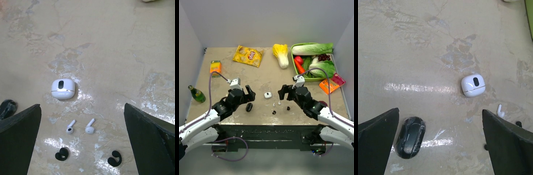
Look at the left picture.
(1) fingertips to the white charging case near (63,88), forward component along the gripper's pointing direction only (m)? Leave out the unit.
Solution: 0.113
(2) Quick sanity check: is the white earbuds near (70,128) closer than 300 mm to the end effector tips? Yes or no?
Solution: Yes
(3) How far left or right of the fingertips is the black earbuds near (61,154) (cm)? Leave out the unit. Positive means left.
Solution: 4.2
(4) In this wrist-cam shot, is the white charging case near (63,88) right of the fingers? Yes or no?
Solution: No
